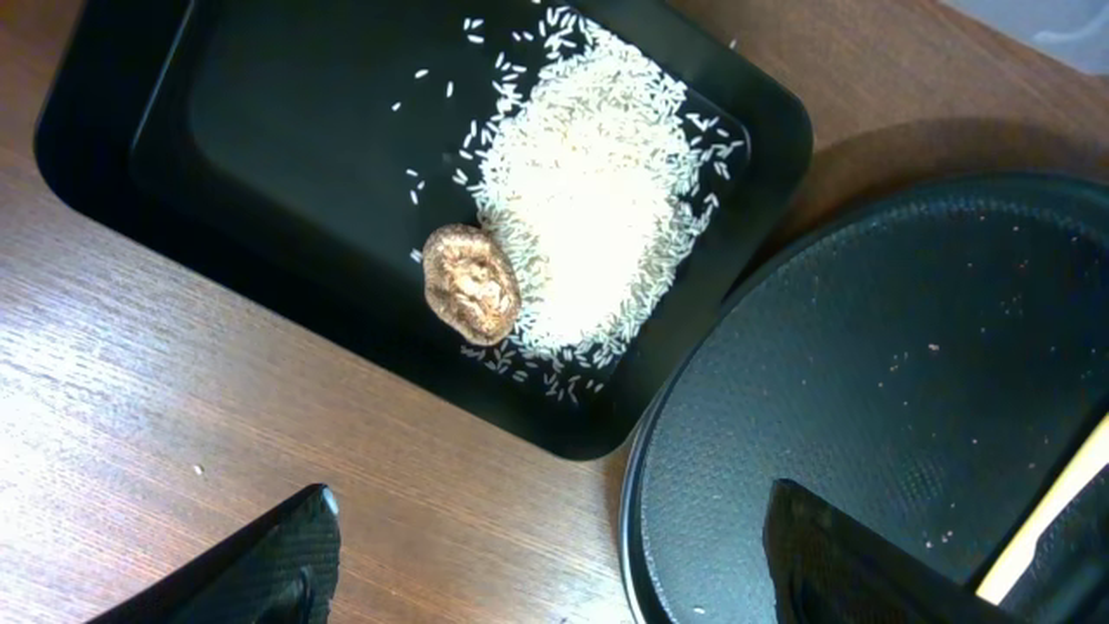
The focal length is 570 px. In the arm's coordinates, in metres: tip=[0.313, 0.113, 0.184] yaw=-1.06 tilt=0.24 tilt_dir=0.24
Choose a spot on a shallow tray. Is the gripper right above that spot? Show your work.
Shallow tray: at (207, 141)
Going straight down, the gripper lands at: (530, 298)
Error right in the picture ≈ -0.146 m
Error up in the picture ≈ 0.071 m
Picture right, in the arm's axes = (cos(yaw), sin(yaw)) = (cos(-1.06), sin(-1.06)) = (0.489, -0.872)
Picture up, in the arm's axes = (-sin(yaw), cos(yaw)) = (0.872, 0.489)
Move = error right × picture right + error up × picture up = -0.146 × (0.489, -0.872) + 0.071 × (0.872, 0.489) = (-0.009, 0.162) m
New position = tip + move = (0.313, 0.113) + (-0.009, 0.162) = (0.304, 0.275) m
Length of the move = √((-0.009)² + 0.162²) = 0.162 m
Lined up (within 0.02 m)? 0.162 ≥ 0.02, so no
